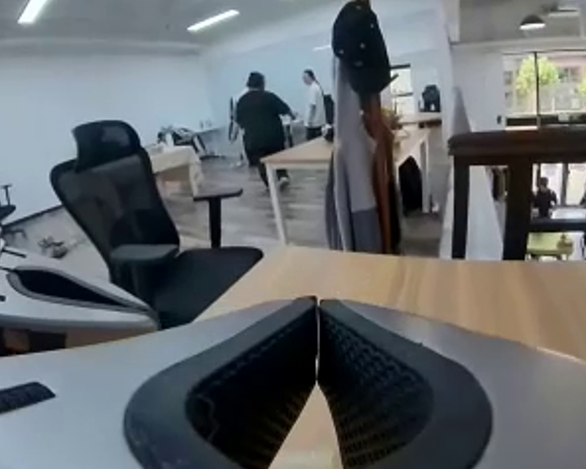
Operator: how far away is the point at <261, 296> from the camera in this shot
Answer in metres. Just the number.
Robot: 0.648
Operator: What is the distance between the camera and the point at <85, 196>? Answer in metres. Just the number.
Robot: 0.968
Operator: Okay, the point at <192, 4> versus the point at <458, 310>: which one's closer to the camera?
Robot: point at <458, 310>
Operator: Estimate depth: the point at <105, 95>. Answer in metres. Just the number.
Robot: 4.264
Operator: Calculate the distance from the point at <458, 310> to the point at <85, 196>. Answer in metres. Just the number.
Robot: 1.167
Operator: Depth ordering question: the point at <460, 324> in front of the point at <320, 284> relative to the camera?
Robot: yes
